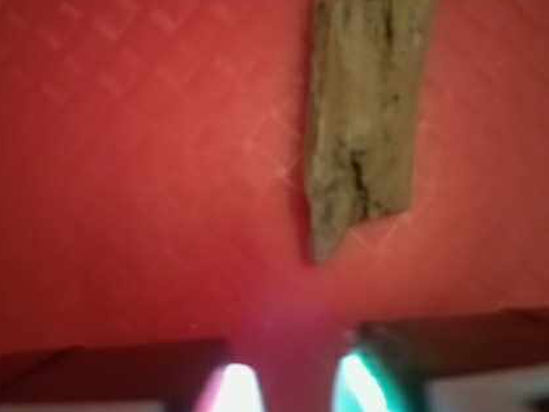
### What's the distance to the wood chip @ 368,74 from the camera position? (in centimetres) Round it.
8 centimetres.

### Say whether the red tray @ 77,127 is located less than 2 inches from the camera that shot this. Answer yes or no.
No.

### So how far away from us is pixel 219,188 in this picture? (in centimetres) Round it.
Maybe 8 centimetres.

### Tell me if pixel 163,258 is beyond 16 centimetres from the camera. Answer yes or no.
No.

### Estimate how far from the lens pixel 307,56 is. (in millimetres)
The camera is 85 millimetres from pixel 307,56.

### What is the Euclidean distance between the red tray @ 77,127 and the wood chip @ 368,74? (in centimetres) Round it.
Around 6 centimetres.

